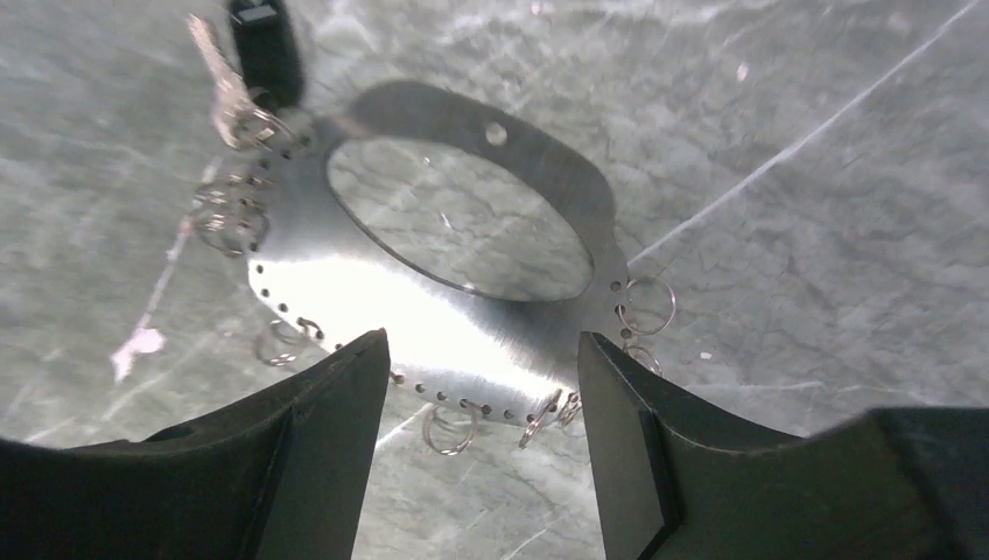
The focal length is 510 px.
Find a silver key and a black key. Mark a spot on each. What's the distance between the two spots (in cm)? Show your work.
Silver key: at (235, 105), depth: about 20.1 cm
Black key: at (273, 72), depth: about 19.6 cm
Offset in the image plane: about 2.1 cm
Depth offset = 20.1 - 19.6 = 0.5 cm
Total distance = sqrt(offset in the image plane^2 + depth offset^2) = sqrt(2.1^2 + 0.5^2) = 2.2 cm
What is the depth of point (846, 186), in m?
0.19
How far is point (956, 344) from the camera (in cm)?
19.3
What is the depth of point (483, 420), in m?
0.21
